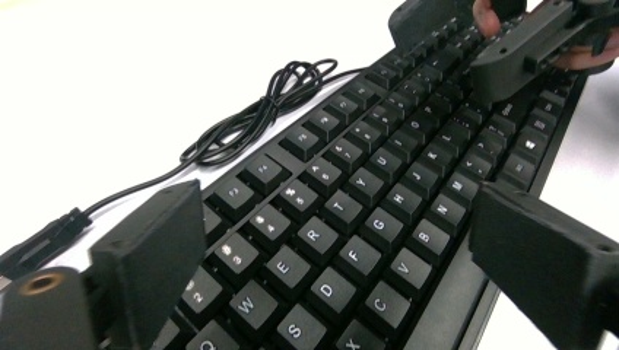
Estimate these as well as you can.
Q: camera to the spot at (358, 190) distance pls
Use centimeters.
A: 15
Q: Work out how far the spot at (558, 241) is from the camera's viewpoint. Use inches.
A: 3
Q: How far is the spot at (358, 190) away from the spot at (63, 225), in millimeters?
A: 133
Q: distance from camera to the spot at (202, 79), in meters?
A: 0.23
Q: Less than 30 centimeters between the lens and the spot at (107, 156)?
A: yep
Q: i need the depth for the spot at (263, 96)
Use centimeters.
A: 20
